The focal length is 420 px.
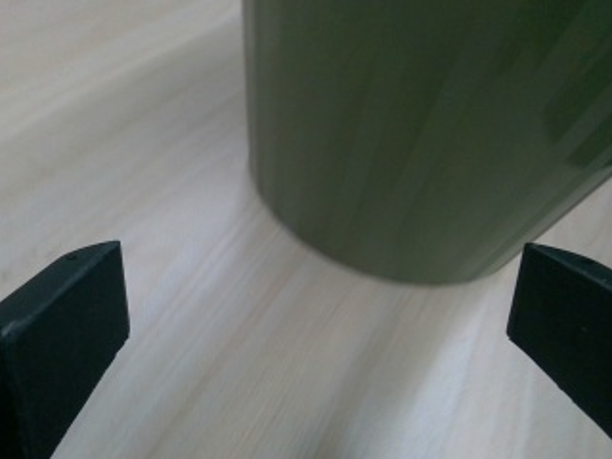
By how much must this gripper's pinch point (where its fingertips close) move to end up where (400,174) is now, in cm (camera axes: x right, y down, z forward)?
(2.9, -2.6, 2.9)

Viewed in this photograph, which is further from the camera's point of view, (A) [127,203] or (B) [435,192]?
(A) [127,203]

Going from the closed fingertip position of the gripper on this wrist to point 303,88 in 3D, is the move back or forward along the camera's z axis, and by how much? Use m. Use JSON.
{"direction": "forward", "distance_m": 0.025}

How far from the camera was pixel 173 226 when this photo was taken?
0.201 meters

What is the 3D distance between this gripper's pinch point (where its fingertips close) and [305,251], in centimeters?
9.1

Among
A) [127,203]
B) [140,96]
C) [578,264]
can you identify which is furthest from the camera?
[140,96]

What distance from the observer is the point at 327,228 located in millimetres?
186

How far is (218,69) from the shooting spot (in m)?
0.296

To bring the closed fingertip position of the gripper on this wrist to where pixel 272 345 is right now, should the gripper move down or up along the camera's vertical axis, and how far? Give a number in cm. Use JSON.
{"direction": "down", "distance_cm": 4.0}

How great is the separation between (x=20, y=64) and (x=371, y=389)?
0.296 meters

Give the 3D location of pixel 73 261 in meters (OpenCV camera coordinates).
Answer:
(-0.043, 0.006, 0.075)

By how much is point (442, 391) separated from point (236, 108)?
20.2 centimetres

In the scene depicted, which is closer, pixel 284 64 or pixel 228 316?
pixel 284 64

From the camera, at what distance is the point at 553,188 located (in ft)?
0.462

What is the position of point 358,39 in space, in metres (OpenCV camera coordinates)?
(0.014, -0.052, 0.114)

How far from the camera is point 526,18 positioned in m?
0.095

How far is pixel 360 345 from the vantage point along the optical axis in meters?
0.178

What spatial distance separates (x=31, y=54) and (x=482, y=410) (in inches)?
13.45

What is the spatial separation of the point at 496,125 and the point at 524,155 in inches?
0.63

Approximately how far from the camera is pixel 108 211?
7.86 inches

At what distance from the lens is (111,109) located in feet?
0.817

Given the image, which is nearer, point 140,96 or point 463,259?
point 463,259

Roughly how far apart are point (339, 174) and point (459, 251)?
0.198ft

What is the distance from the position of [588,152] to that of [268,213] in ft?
0.448

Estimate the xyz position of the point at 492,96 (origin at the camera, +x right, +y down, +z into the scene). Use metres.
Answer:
(0.049, -0.035, 0.112)

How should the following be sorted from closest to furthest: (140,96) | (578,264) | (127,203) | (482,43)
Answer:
1. (578,264)
2. (482,43)
3. (127,203)
4. (140,96)

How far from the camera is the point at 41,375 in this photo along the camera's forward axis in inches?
2.34
